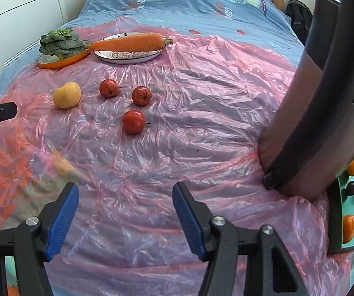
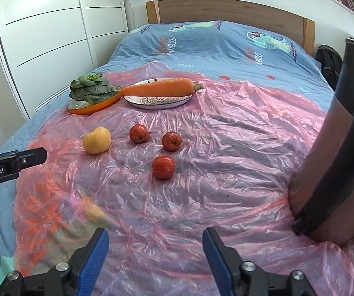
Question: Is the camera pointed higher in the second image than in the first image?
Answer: yes

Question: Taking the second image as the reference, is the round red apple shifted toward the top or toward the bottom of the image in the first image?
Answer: toward the top

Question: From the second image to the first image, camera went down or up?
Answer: down

